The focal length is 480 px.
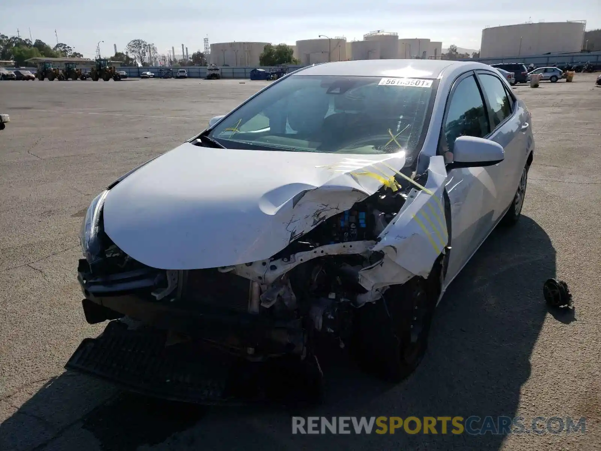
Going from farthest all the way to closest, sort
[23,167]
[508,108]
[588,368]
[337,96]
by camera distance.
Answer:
[23,167] > [508,108] > [337,96] > [588,368]

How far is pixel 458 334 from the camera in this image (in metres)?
3.36

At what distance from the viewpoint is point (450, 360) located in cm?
307

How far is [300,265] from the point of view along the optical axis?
94.7 inches

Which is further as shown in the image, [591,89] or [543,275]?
[591,89]

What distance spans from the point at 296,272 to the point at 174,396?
2.83ft

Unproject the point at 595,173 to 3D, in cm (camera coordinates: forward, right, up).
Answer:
(772, 478, 84)

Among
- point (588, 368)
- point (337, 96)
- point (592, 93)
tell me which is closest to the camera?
point (588, 368)

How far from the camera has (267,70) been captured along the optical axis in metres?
79.2

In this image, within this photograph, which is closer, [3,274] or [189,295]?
[189,295]

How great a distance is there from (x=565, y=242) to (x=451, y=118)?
245 centimetres

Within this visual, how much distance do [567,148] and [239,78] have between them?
73824 mm

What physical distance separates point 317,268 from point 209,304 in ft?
1.87

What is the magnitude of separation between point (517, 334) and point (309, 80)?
8.48 feet

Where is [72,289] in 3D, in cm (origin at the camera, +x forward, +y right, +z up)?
(402, -192, -54)

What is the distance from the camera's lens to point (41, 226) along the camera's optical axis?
213 inches

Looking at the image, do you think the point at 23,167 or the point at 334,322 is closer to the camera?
the point at 334,322

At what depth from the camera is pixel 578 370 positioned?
9.73 feet

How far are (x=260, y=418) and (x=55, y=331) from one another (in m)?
1.78

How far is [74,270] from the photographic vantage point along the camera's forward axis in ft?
14.2

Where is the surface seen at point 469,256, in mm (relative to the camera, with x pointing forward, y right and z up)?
(3750, 1333, -247)

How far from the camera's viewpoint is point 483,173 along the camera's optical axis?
141 inches

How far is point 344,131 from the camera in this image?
3406mm
